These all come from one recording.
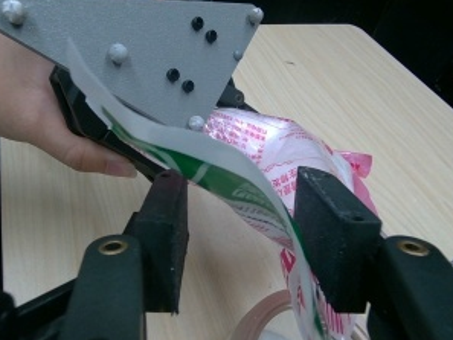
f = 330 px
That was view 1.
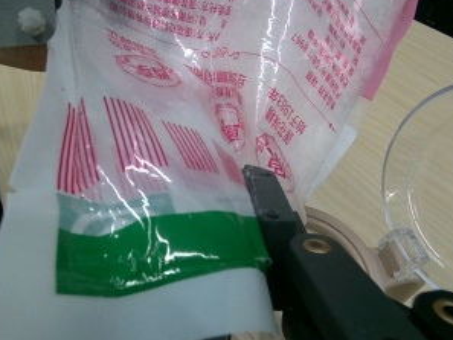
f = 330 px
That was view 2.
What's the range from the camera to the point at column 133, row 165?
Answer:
3.1 inches
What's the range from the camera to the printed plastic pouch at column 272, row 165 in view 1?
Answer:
6.0 inches
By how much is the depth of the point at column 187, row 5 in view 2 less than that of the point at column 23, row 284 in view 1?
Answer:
4.1 inches
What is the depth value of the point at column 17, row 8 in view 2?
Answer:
2.8 inches
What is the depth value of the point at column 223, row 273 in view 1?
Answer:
10.5 inches
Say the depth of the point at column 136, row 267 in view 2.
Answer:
2.5 inches
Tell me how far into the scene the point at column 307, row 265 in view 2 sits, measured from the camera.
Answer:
2.6 inches
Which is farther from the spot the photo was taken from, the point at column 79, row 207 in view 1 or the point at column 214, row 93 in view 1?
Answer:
The point at column 79, row 207 in view 1
